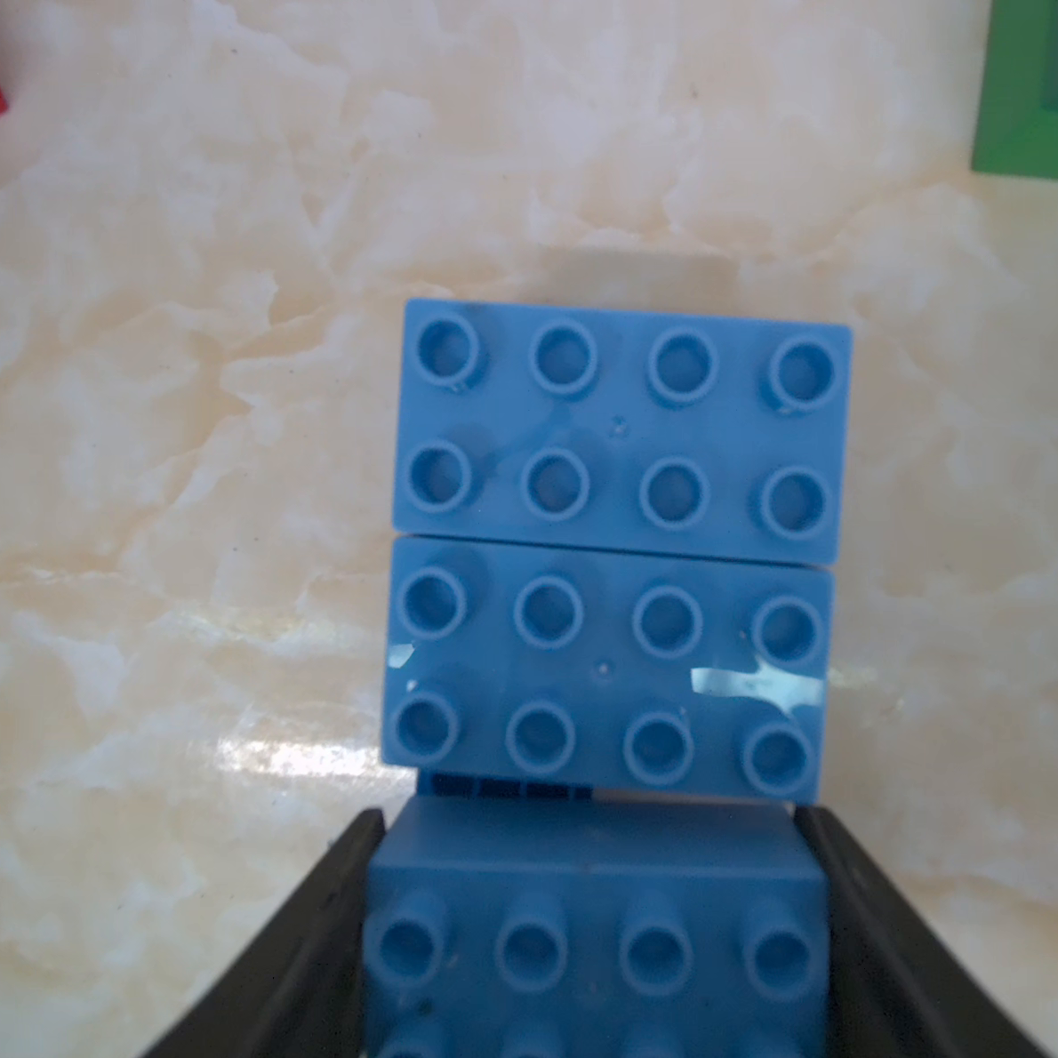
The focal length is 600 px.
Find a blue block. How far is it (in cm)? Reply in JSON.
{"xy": [573, 669], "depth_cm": 8.3}
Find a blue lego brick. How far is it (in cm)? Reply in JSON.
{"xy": [627, 431], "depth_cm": 8.3}
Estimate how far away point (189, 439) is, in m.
0.13
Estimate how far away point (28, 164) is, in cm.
12.5
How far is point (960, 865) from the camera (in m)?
0.12
